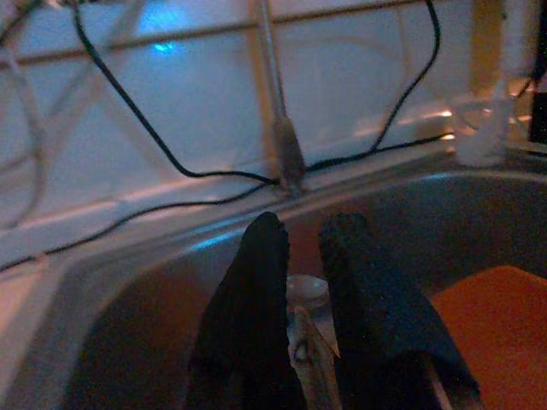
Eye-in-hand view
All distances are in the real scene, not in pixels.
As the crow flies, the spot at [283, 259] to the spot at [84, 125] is 0.35m.
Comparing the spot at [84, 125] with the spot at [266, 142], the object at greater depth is the spot at [266, 142].
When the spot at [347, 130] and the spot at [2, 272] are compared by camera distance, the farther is the spot at [347, 130].
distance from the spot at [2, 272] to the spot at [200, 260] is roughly 0.21m
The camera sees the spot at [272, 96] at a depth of 0.40m.
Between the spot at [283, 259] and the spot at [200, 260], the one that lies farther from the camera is the spot at [200, 260].
